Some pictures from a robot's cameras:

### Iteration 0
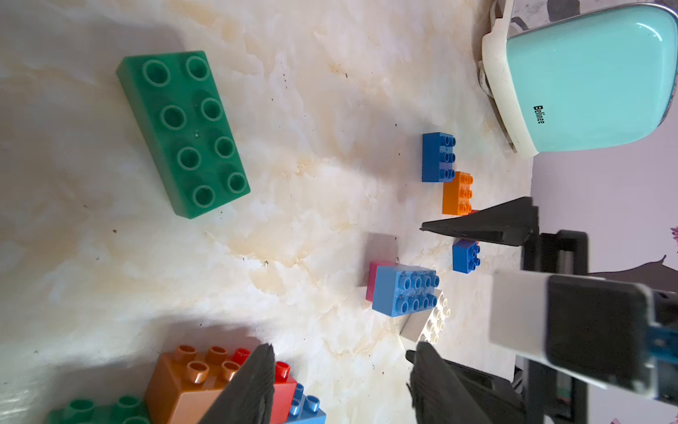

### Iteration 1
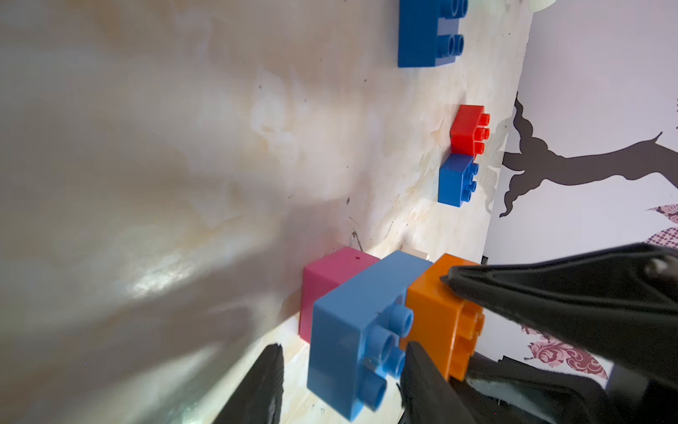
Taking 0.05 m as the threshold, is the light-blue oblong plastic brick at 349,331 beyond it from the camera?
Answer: yes
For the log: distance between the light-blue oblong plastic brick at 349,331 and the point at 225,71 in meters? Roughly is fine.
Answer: 0.07 m
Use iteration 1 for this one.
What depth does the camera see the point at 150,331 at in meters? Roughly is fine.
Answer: 0.07 m
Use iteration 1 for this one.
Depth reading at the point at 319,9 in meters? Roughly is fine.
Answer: 0.09 m
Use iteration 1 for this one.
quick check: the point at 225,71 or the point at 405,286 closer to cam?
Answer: the point at 225,71
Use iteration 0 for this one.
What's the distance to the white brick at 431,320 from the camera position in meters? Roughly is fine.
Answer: 0.29 m
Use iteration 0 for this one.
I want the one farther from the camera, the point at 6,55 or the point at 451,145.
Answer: the point at 451,145
